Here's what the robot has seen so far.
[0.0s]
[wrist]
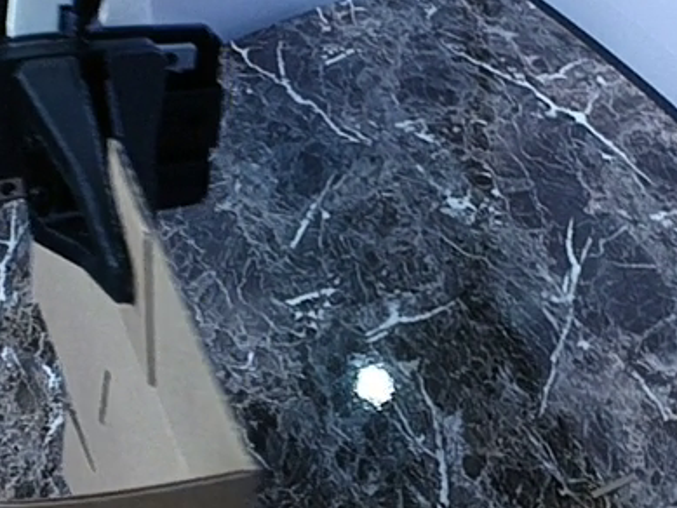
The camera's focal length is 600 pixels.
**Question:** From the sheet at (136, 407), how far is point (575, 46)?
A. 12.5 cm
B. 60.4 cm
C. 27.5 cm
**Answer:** B.

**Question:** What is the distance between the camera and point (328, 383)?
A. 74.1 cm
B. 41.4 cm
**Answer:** B.

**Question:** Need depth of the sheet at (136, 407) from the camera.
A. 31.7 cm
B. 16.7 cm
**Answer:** B.

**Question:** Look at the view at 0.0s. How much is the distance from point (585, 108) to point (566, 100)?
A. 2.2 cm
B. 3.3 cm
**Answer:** A.

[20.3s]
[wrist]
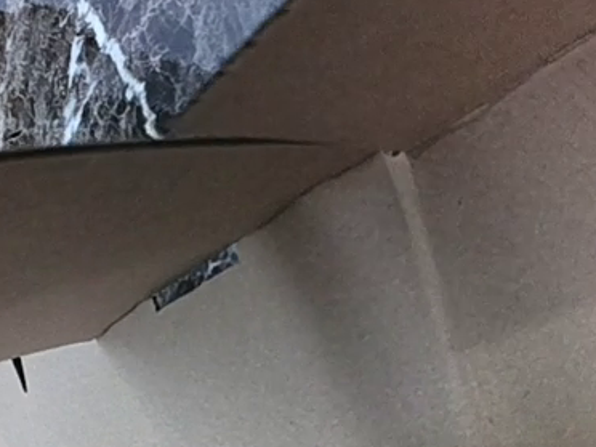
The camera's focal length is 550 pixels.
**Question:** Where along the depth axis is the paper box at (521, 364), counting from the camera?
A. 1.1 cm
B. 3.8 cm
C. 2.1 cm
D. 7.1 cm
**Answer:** D.

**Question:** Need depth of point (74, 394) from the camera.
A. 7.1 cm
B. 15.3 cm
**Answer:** B.

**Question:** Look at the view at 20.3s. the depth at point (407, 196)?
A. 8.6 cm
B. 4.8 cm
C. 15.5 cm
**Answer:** A.

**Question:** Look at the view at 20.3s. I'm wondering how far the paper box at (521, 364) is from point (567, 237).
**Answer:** 1.8 cm.

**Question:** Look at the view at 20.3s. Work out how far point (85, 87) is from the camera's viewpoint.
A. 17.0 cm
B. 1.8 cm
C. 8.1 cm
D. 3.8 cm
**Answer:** A.

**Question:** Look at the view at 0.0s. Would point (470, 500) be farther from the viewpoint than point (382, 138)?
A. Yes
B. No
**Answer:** B.

